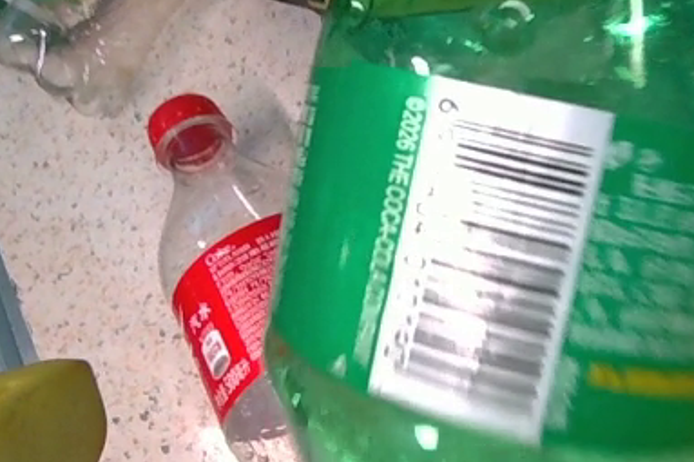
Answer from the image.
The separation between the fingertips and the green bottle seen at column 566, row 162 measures 45 mm.
